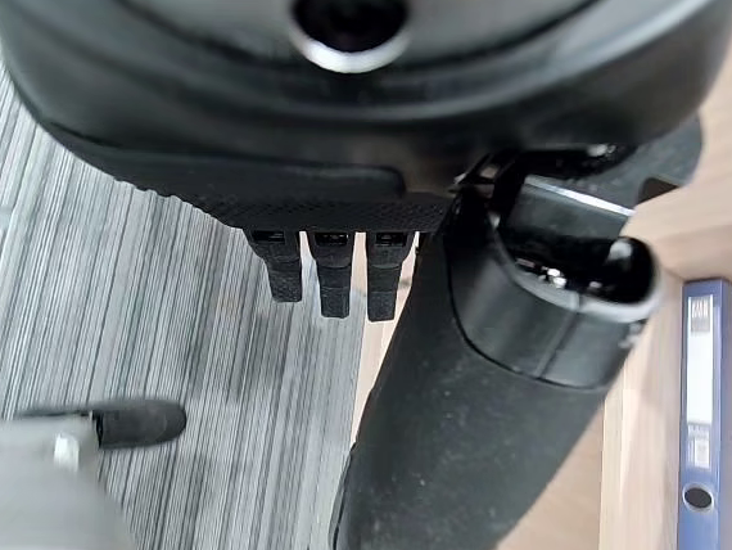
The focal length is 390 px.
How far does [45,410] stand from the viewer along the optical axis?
0.467m

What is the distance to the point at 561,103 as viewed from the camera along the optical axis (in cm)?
4.5

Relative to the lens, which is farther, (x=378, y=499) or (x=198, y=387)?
(x=198, y=387)

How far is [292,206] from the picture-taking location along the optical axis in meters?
0.081

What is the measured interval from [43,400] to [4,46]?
57.8 centimetres

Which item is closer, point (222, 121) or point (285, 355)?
point (222, 121)

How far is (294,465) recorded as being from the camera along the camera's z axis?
620mm

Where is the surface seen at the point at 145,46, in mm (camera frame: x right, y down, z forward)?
(-23, -24, 42)

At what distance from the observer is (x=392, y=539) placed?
0.234 ft

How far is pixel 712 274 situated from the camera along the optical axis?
0.388 meters

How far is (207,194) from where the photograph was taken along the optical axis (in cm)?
6.4

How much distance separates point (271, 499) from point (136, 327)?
33.3 cm

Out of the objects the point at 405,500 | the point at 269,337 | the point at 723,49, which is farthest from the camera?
the point at 269,337

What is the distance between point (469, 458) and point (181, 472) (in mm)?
601

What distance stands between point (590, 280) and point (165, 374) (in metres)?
0.591

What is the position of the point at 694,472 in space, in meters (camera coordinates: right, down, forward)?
(0.318, 0.191, 0.357)

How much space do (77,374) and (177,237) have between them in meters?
0.221

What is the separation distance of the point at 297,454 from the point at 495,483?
2.088 ft

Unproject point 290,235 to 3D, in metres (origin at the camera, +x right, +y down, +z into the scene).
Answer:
(-0.025, -0.013, 0.129)

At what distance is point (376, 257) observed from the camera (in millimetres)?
138

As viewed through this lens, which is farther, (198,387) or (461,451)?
(198,387)

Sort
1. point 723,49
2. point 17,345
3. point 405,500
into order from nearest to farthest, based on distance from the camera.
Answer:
point 723,49 → point 405,500 → point 17,345

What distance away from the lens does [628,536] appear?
315 mm
